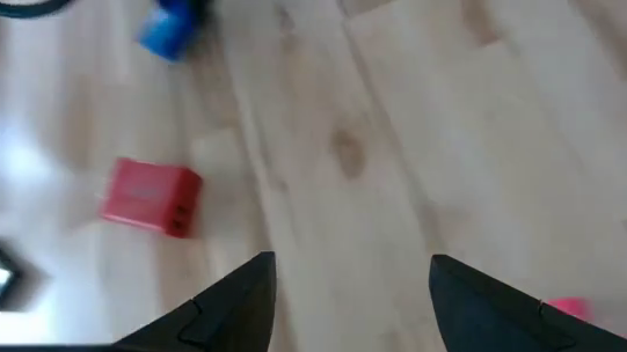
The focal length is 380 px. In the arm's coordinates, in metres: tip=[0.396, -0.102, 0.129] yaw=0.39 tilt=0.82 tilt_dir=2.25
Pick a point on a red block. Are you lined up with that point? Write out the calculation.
Red block: pixel (152, 197)
Where the gripper would land, going straight down: (395, 325)
Error right in the image ≈ -0.144 m
Error up in the image ≈ 0.081 m
Image right, in the arm's axes = (cos(yaw), sin(yaw)) = (cos(0.39), sin(0.39)) = (0.925, 0.380)
Image up, in the arm's axes = (-sin(yaw), cos(yaw)) = (-0.380, 0.925)
Move = error right × image right + error up × image up = -0.144 × (0.925, 0.380) + 0.081 × (-0.380, 0.925) = (-0.164, 0.020) m
New position = tip + move = (0.396, -0.102) + (-0.164, 0.020) = (0.232, -0.082) m
Length of the move = √((-0.164)² + 0.020²) = 0.165 m
Lined up (within 0.02 m)? 0.165 ≥ 0.02, so no
